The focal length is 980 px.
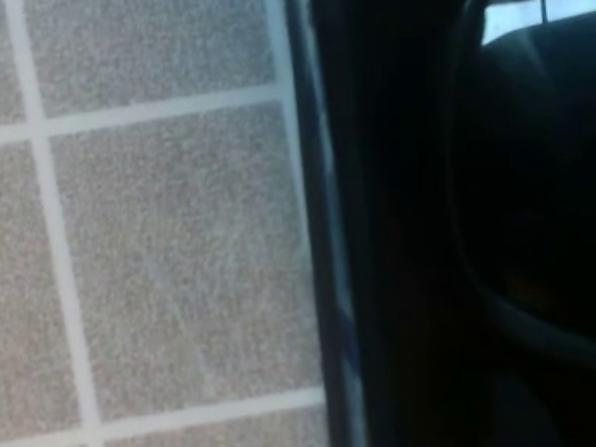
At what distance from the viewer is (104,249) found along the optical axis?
16.8cm

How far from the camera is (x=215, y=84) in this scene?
6.64 inches

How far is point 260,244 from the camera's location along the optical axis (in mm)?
173

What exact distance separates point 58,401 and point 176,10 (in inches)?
2.78

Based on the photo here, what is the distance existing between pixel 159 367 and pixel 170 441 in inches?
0.57

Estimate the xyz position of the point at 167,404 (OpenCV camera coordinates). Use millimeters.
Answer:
(-23, 32, 172)

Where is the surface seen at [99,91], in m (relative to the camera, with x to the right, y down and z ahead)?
(-0.033, -0.022, 0.168)

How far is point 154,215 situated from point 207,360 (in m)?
0.027

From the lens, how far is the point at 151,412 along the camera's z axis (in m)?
0.172

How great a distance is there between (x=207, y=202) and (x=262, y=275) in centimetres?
1.6

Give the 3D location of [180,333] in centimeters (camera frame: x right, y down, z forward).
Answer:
(-2.1, 1.9, 17.2)

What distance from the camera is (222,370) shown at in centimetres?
17.3

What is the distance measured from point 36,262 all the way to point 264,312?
4.1 cm

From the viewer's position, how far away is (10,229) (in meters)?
0.169

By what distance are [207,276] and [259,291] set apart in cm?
1.0

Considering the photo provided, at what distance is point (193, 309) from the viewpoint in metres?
0.169

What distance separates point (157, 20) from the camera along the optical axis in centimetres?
16.8

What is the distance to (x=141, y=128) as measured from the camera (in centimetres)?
16.8
